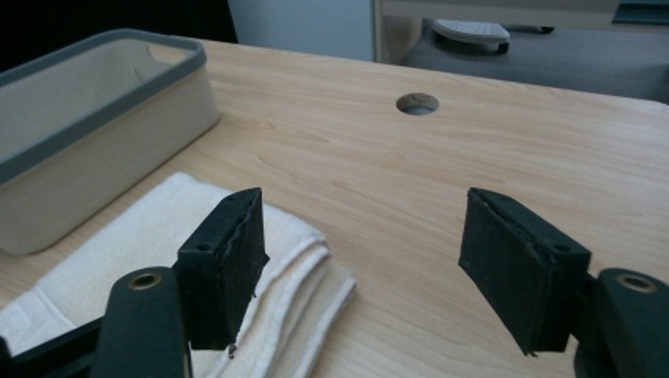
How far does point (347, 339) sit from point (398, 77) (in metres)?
0.347

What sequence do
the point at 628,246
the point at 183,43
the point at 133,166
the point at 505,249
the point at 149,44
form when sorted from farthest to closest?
the point at 149,44, the point at 183,43, the point at 133,166, the point at 628,246, the point at 505,249

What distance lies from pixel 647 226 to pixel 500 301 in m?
0.257

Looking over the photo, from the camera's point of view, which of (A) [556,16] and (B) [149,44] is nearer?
(B) [149,44]

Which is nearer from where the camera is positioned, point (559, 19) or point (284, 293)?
point (284, 293)

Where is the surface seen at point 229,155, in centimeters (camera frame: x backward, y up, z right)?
(-37.0, 3.6, -11.2)

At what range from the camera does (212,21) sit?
1.414 m

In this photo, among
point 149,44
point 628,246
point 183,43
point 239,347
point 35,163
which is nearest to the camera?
point 239,347

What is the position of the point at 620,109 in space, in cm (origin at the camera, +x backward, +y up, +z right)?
(-35.4, 8.2, 29.8)

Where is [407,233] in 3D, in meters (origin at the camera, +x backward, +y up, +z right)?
(-0.271, -0.036, 0.058)

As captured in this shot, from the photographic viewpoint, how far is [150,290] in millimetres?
62

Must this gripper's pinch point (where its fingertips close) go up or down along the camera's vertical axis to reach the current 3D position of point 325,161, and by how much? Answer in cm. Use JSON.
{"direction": "up", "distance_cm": 3.4}

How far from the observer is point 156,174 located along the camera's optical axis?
36.1 centimetres

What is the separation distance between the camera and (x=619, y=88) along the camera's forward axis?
1371 mm

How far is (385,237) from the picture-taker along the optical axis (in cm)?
27.1

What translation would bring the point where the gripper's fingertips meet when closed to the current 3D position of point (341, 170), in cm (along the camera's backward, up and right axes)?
(-22.0, 2.4, -0.1)

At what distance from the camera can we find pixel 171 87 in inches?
13.38

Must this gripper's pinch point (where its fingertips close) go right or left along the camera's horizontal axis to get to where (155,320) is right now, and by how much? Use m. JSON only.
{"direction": "left", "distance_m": 0.038}

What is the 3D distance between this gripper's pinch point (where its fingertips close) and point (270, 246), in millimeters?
109

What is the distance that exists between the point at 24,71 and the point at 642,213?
0.617m

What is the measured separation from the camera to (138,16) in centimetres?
117.8

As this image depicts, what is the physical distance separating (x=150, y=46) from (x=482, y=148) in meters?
0.414

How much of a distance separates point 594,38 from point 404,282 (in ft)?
6.830

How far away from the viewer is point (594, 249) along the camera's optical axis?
0.243 meters

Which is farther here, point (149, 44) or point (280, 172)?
point (149, 44)

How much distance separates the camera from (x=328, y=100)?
1.412 ft

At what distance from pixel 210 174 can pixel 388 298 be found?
22.1 cm
